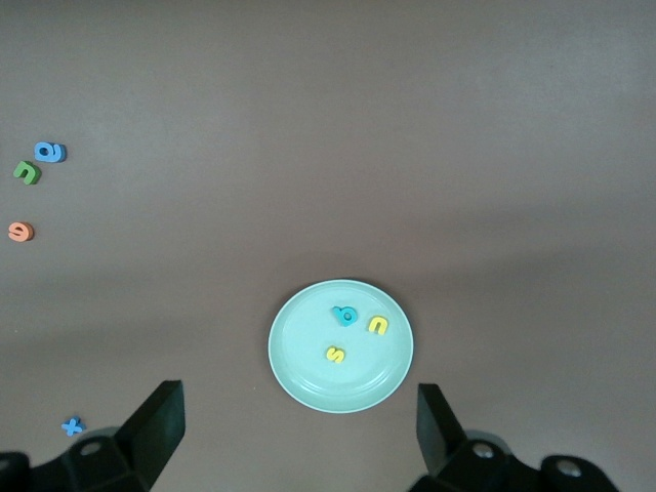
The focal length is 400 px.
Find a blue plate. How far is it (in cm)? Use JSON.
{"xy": [340, 338], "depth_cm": 56.0}
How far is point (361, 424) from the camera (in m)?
0.595
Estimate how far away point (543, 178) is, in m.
0.519
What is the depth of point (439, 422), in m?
0.119
